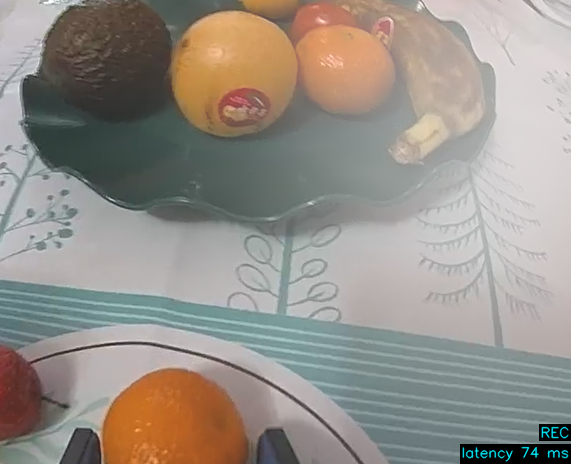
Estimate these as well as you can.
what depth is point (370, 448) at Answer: 0.121 meters
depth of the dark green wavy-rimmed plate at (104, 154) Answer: 0.178 meters
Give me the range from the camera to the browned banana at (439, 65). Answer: 0.168 meters
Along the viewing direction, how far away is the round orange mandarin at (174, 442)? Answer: 0.091 meters
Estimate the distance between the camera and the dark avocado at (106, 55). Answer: 0.166 meters
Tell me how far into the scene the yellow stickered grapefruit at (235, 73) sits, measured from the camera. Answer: 0.160 meters
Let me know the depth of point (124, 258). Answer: 0.159 meters
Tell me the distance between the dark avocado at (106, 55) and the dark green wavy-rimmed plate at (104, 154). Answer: 0.045 meters
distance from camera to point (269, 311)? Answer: 0.148 meters
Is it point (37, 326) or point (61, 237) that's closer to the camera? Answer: point (37, 326)
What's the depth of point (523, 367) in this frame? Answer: 0.138 meters
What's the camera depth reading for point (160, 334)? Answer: 0.141 meters
